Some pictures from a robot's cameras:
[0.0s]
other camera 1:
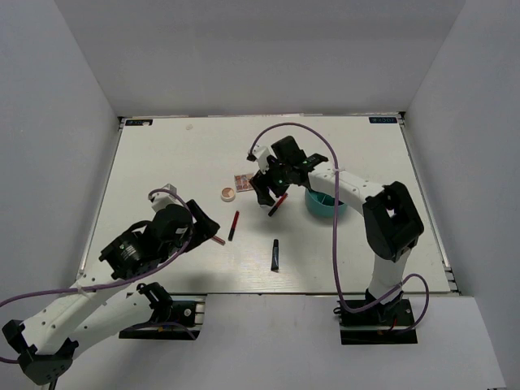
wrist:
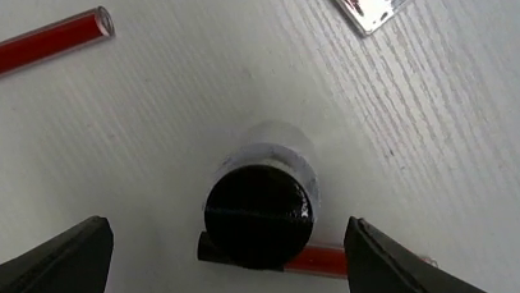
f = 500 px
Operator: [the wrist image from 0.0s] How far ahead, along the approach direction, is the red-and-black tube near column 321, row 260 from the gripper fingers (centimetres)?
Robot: 2.7cm
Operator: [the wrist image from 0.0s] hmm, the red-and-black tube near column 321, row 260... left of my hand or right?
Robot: right
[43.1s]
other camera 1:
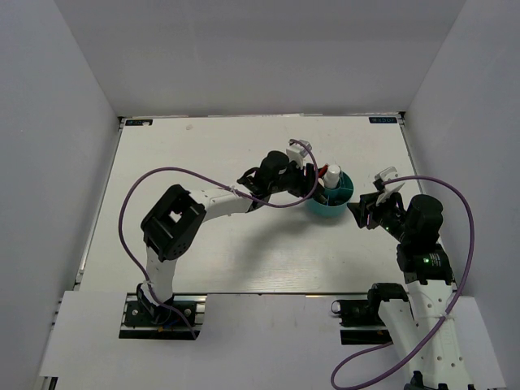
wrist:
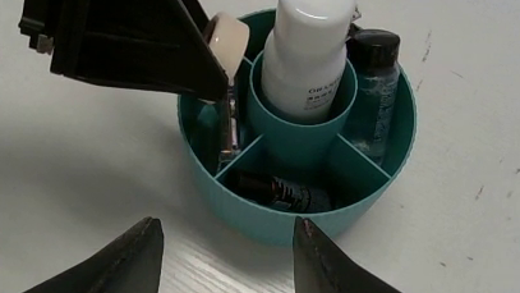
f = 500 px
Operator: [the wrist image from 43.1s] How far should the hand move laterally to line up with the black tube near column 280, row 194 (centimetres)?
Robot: right by 2.5cm
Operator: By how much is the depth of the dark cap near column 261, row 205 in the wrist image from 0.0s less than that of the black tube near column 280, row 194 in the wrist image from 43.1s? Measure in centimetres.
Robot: 17.2cm
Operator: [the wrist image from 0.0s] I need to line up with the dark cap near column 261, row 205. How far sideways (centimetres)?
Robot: right by 1.0cm
